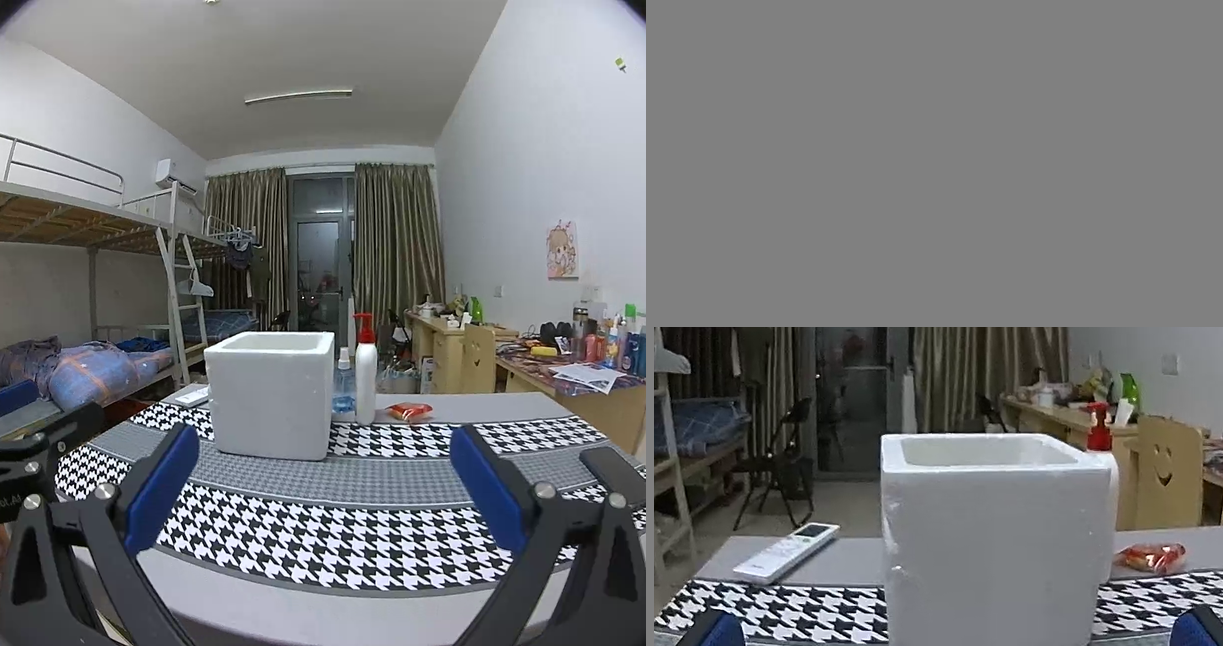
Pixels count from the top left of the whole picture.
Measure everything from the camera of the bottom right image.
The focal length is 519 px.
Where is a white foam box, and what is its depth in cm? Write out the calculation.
Position in the image: (995, 545)
Opposite edges: (883, 549), (1114, 549)
Span in pixels = 1114 - 883 = 231 px
Real span: about 18.1 cm
Distance = focal length * real span / span in pixels = 519 * 18.1 / 231 = 40.7 cm
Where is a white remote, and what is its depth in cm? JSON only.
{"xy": [787, 550], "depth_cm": 58.2}
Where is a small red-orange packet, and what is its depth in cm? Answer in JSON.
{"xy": [1152, 557], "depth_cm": 57.4}
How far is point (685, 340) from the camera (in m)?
3.642
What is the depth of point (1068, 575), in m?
0.394
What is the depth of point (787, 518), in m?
3.165
